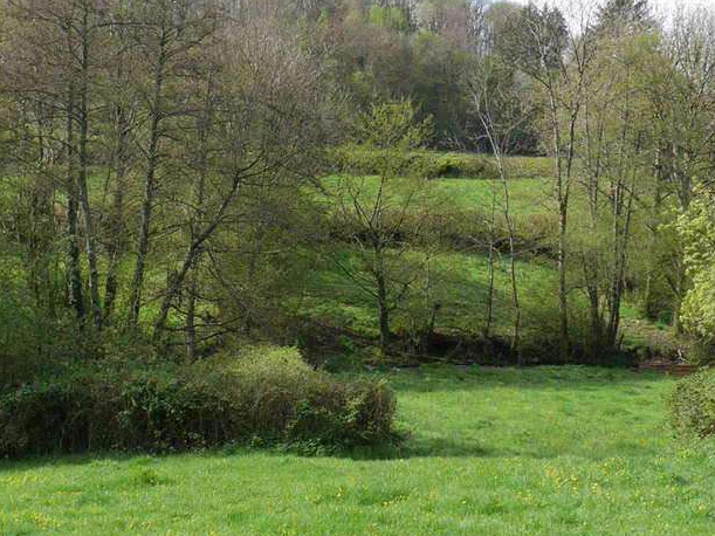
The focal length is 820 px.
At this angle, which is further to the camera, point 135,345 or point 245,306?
point 245,306

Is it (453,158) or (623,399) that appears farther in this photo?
(453,158)

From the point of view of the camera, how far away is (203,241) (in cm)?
2468

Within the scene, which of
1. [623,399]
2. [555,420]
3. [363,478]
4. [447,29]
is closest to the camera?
[363,478]

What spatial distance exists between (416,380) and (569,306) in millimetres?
9560

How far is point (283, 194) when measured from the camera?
26.4m

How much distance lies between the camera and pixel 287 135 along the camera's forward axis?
2541 cm

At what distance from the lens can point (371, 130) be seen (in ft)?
112

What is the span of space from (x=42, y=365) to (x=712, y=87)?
97.3 feet

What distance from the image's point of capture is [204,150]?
77.1 ft

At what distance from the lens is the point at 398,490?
12.3 metres

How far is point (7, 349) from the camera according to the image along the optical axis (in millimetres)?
16799

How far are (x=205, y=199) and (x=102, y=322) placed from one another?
610cm

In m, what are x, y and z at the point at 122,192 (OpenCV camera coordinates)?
(-6.87, -2.21, 23.48)

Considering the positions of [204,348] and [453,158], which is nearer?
[204,348]

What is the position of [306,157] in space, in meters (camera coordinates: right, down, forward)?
(-1.69, -3.62, 26.44)

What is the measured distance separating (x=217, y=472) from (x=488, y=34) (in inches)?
2655

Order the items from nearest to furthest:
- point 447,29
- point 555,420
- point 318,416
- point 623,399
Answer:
point 318,416 → point 555,420 → point 623,399 → point 447,29

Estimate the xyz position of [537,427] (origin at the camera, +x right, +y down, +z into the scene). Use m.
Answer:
(4.44, 3.92, 20.74)

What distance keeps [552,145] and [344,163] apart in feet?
32.4

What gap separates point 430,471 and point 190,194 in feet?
47.2

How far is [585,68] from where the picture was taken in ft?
116

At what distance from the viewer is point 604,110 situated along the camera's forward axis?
34813 millimetres
